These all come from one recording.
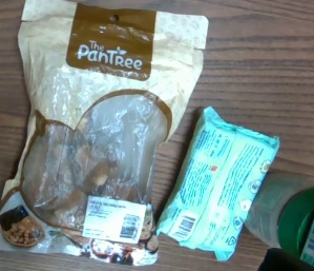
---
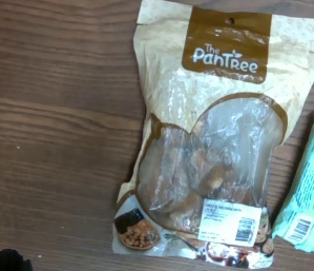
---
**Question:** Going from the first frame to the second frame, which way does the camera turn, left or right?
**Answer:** Left

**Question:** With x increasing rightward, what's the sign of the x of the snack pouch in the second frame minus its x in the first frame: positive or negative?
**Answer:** Positive

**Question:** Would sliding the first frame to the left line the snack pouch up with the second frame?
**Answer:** No

